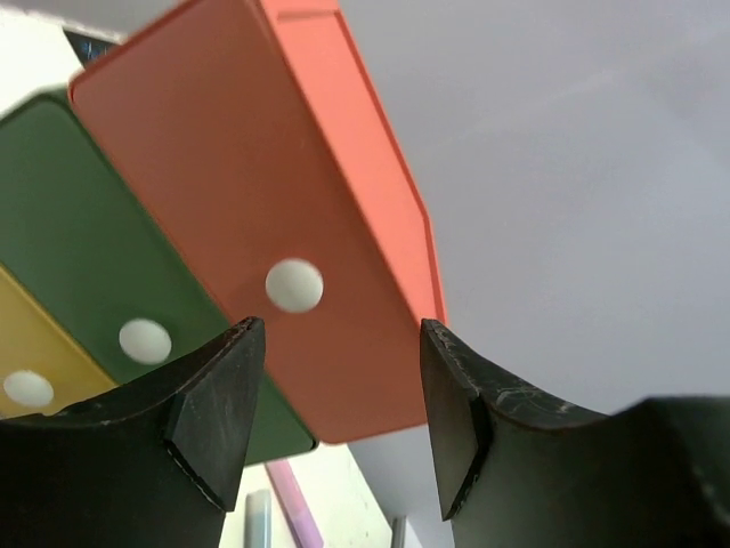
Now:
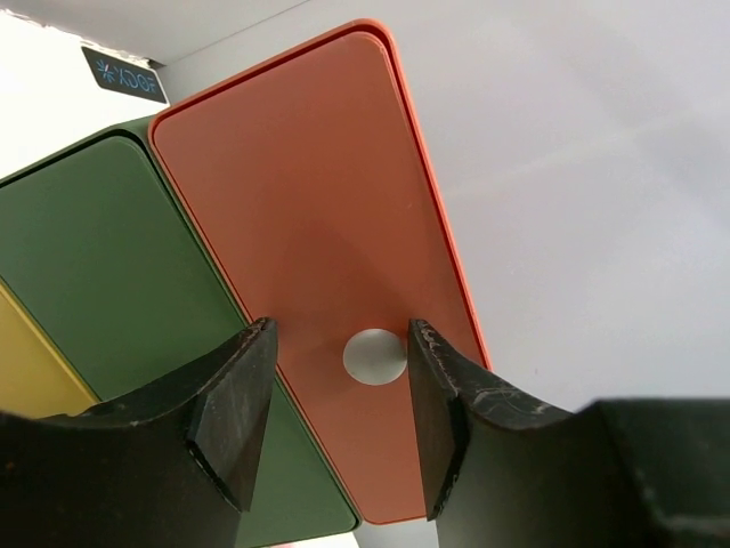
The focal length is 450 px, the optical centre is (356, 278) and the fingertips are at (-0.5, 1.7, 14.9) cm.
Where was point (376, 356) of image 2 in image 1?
[293, 284]
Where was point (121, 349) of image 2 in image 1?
[87, 296]
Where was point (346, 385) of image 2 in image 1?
[273, 314]
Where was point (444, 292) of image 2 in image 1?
[347, 223]
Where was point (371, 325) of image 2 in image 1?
[287, 255]
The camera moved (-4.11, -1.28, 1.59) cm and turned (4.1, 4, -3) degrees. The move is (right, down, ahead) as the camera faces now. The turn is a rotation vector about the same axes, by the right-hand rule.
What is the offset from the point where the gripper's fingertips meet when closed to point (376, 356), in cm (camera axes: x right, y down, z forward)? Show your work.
In image 1: (293, 284)
Lens distortion: small
Corrected for the turn = (293, 284) rotated by (-4.1, -4, 3) degrees = (259, 312)
Parallax in x = 259 − 376 = -117 px
Pixels from centre = 259 − 356 = -97 px
Depth = (focal length × move right − pixels from centre × move ahead) / parallax = (450 × (-4.11) − (-97) × 1.59) / (-117) = (-1849.5 − (-154.23)) / (-117) = -1695.27 / (-117) = 14.5 cm
Right of the camera = (x − centre x) × depth / focal length = (376 − 356) × 14.5 / 450 = 0.6 cm
Down from the camera = (y − centre y) × depth / focal length = (356 − 278) × 14.5 / 450 = 2.5 cm
Offset = (right, down, depth) − fingertips = (0.6, 2.5, 14.5) − (-0.5, 1.7, 14.9) = (1.1, 0.8, -0.4) cm
Is that point where the fingertips would close? yes
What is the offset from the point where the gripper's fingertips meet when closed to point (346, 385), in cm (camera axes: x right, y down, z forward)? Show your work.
In image 1: (273, 314)
Lens distortion: small
Corrected for the turn = (273, 314) rotated by (-4.1, -4, 3) degrees = (237, 342)
Parallax in x = 237 − 346 = -109 px
Pixels from centre = 237 − 356 = -119 px
Depth = (focal length × move right − pixels from centre × move ahead) / parallax = (450 × (-4.11) − (-119) × 1.59) / (-109) = (-1849.5 − (-189.21)) / (-109) = -1660.29 / (-109) = 15.2 cm
Right of the camera = (x − centre x) × depth / focal length = (346 − 356) × 15.2 / 450 = -0.3 cm
Down from the camera = (y − centre y) × depth / focal length = (385 − 278) × 15.2 / 450 = 3.6 cm
Offset = (right, down, depth) − fingertips = (-0.3, 3.6, 15.2) − (-0.5, 1.7, 14.9) = (0.2, 1.9, 0.3) cm
Is that point where the fingertips would close? maybe
